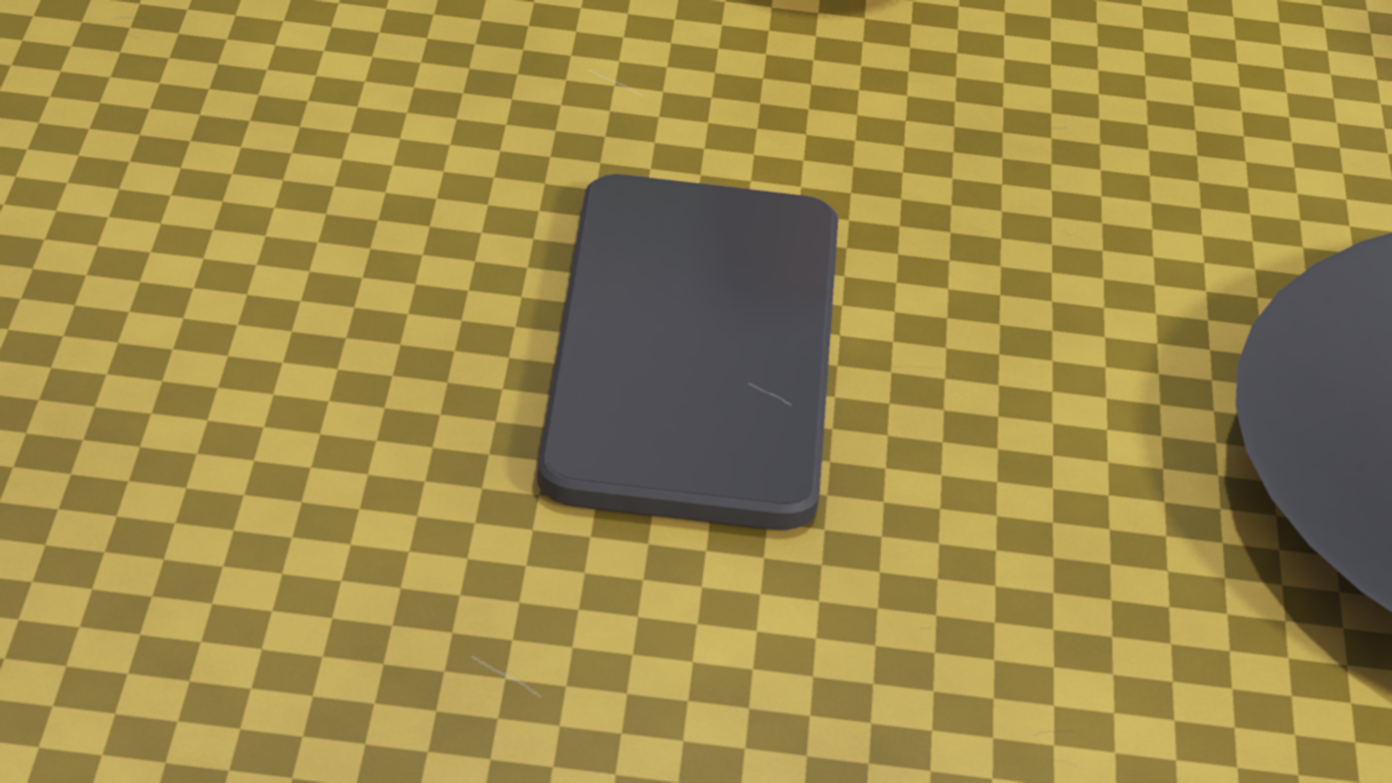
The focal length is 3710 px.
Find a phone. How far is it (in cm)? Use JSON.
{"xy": [693, 355], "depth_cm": 96.6}
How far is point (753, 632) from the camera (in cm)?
88.9
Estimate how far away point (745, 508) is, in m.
0.917
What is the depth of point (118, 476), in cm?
91.5
